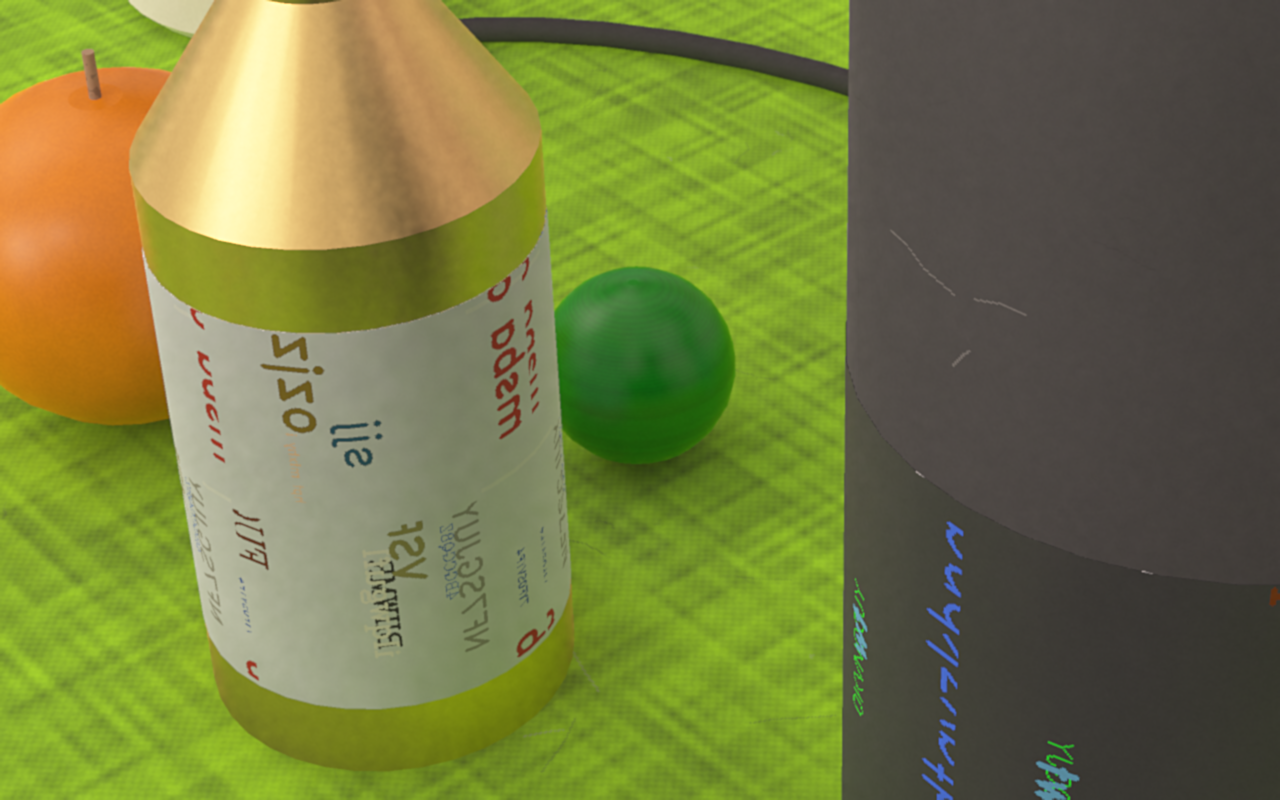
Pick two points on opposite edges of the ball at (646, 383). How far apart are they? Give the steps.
Physical span ≈ 3.9 cm
Edges: (639, 266), (652, 462)
Span in the image = sqrt((652 - 639)^2 + (462 - 266)^2) = 196 px
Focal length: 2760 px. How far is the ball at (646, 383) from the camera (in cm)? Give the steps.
Depth = focal length * physical span / span in the image = 2760 * 3.9 / 196 = 54.9 cm
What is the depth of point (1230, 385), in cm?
27.0
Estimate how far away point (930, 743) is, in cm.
32.0
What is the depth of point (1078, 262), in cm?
26.9
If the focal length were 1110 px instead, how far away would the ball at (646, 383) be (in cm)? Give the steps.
Depth = focal length * physical span / span in the image = 1110 * 3.9 / 196 = 22.1 cm
